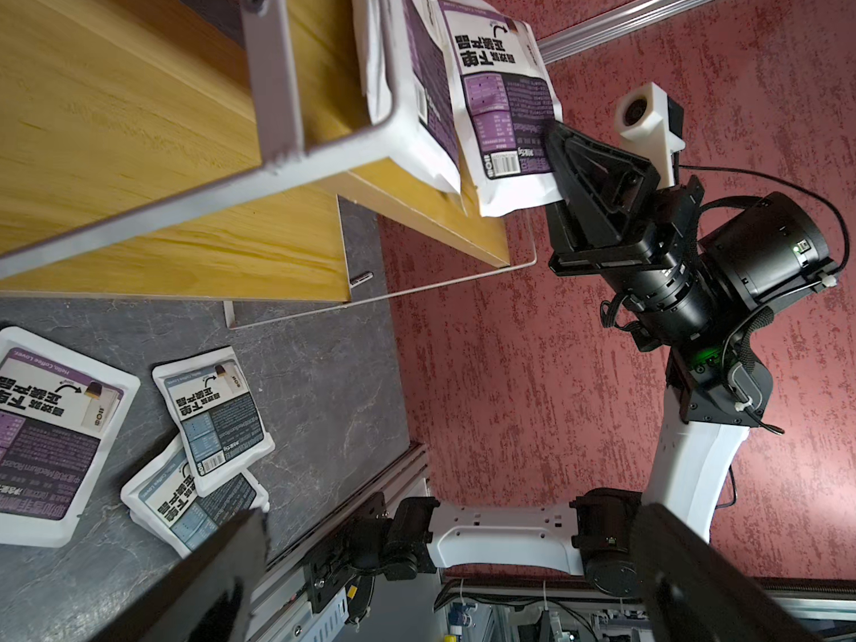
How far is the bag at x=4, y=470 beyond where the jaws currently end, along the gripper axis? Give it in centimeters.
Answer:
12.1 cm
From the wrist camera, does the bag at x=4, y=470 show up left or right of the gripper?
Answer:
left
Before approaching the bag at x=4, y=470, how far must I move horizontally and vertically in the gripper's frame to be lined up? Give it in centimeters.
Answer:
left: 29.9 cm; down: 12.0 cm
